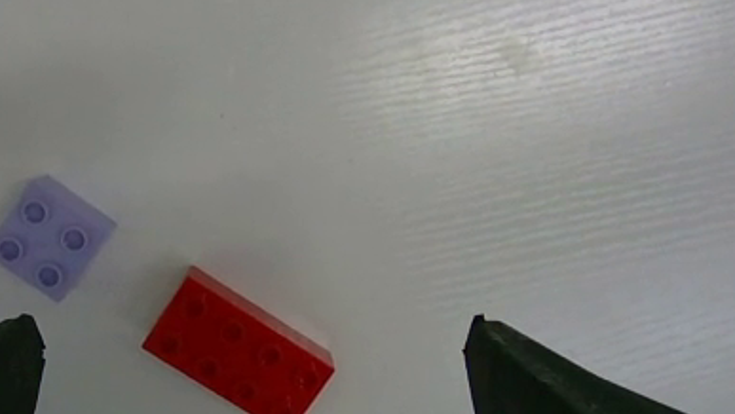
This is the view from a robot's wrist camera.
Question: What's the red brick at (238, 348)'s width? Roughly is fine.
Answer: 3 centimeters

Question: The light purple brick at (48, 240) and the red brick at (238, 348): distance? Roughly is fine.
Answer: 8 centimeters

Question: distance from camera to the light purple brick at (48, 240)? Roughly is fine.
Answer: 26 centimeters

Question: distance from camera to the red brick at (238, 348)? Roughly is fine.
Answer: 27 centimeters

